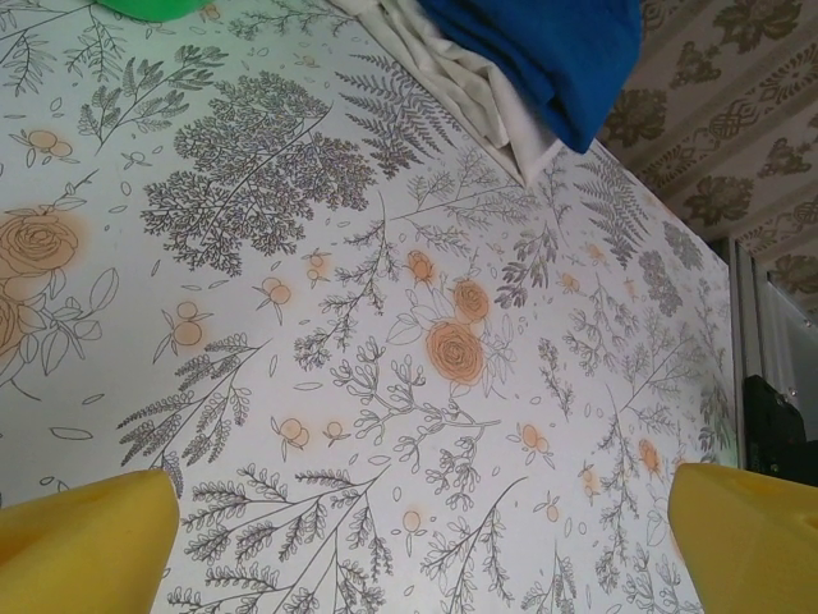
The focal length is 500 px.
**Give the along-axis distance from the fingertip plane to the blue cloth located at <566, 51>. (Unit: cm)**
31 cm

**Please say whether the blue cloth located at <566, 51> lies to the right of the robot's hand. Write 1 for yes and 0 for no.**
1

